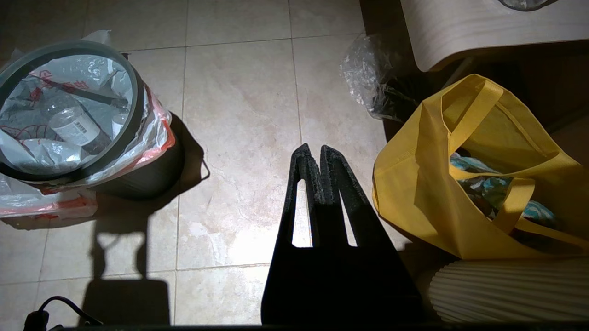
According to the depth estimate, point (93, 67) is 54.1 centimetres from the camera.
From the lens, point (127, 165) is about 47.9 centimetres away.
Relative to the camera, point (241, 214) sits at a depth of 69.7 centimetres.
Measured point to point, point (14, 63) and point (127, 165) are 27.3 centimetres apart.
